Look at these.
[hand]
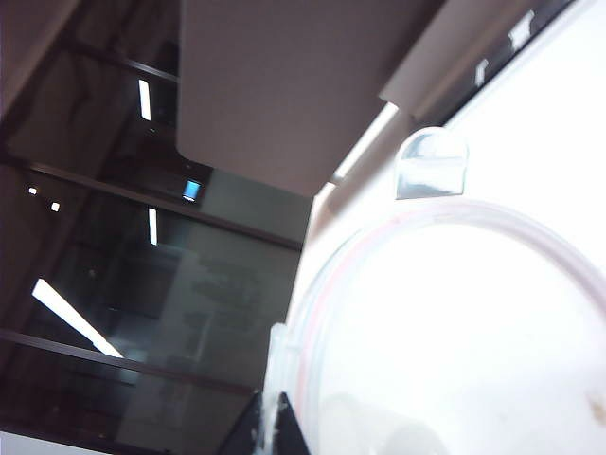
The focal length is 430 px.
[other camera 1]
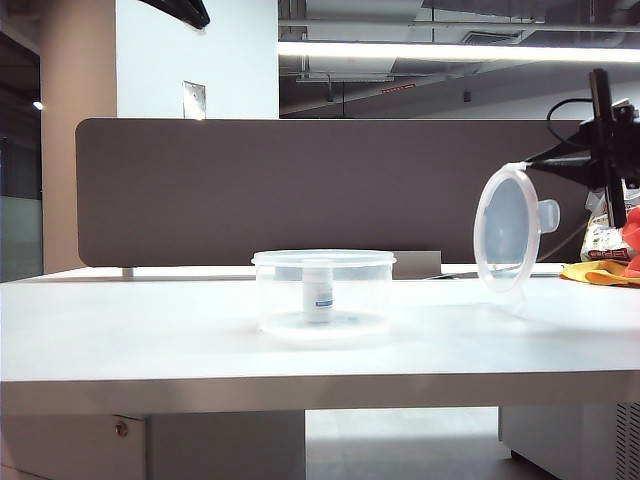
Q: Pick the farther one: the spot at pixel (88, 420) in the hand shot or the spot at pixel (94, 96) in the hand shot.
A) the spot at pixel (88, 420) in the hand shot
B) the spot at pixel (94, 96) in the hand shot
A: B
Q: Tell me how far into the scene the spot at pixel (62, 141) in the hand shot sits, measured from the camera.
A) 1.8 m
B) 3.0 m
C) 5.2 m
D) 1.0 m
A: B
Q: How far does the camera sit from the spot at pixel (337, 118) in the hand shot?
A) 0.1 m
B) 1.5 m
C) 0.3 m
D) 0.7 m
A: D
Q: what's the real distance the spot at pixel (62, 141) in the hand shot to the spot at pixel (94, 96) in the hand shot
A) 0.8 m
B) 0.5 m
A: B
